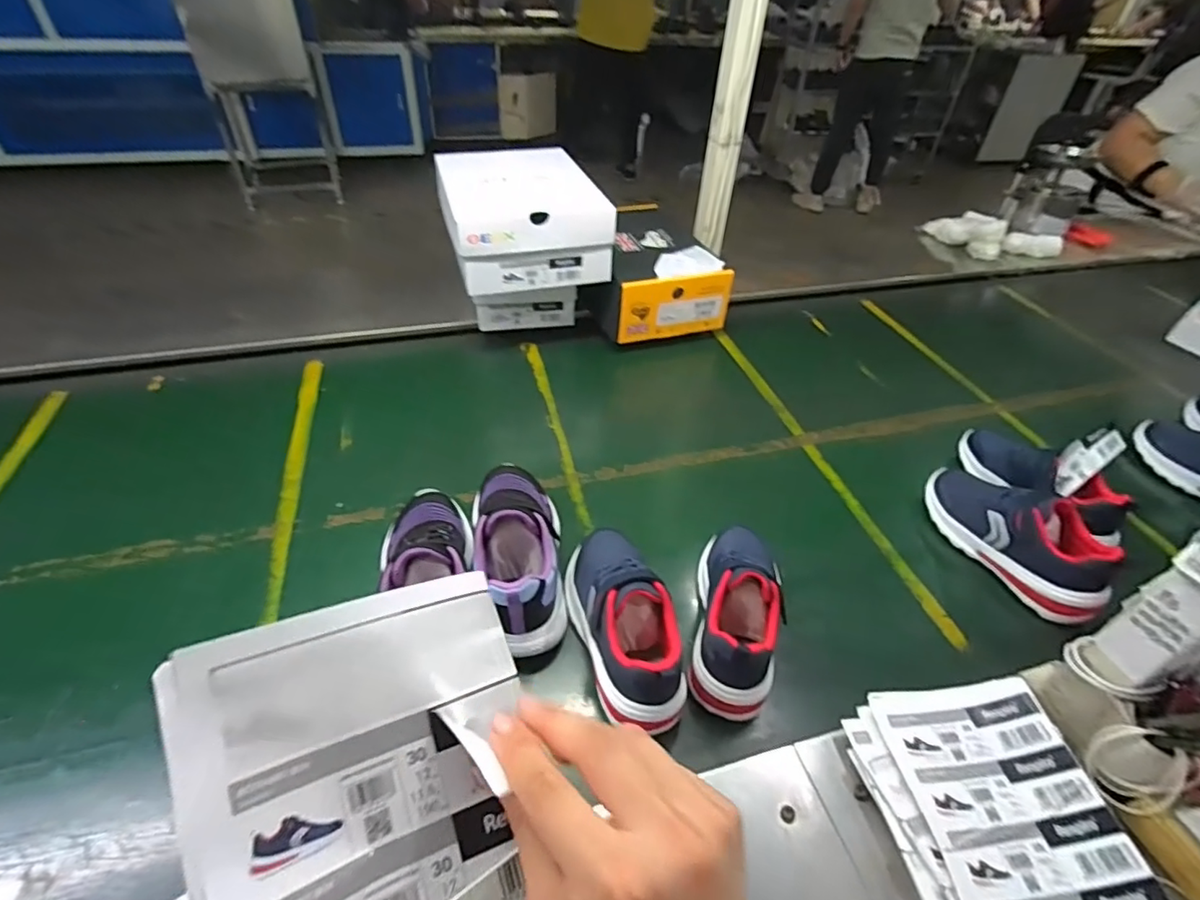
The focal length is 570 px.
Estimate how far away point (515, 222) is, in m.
0.864
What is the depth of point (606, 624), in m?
0.505
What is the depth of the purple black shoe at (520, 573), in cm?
60.1
